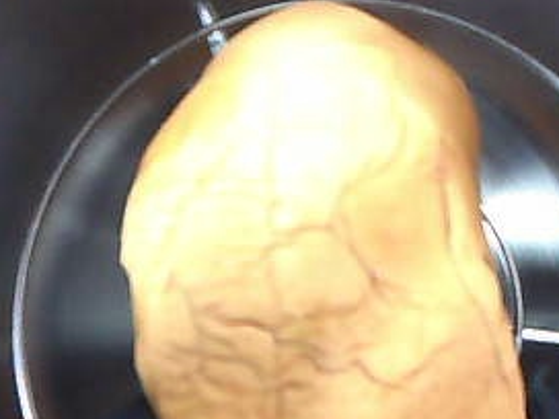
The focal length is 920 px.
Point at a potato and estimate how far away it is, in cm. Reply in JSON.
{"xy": [325, 321], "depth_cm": 10.0}
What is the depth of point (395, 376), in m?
0.100
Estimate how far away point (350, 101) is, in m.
0.105
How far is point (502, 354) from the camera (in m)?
0.104
